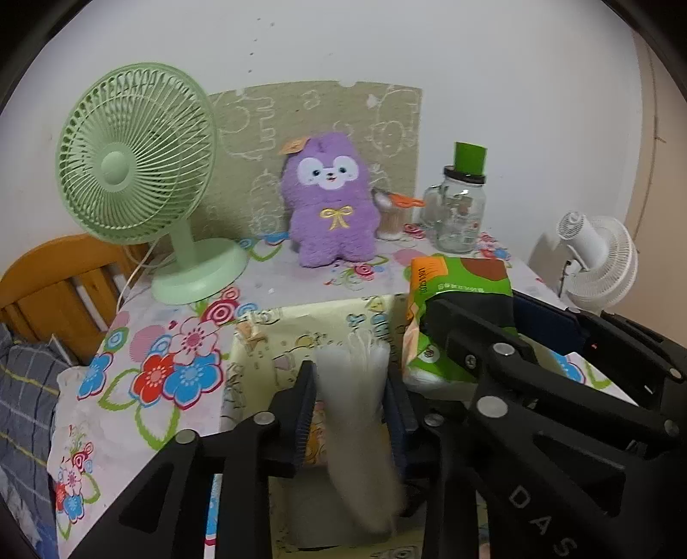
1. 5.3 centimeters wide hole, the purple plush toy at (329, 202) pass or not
No
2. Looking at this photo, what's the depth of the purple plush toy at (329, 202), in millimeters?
352 millimeters
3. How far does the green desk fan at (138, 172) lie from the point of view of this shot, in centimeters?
17.5 centimeters
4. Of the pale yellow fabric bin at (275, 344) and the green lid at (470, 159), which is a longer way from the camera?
The green lid
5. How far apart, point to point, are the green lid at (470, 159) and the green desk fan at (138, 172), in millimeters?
429 millimeters
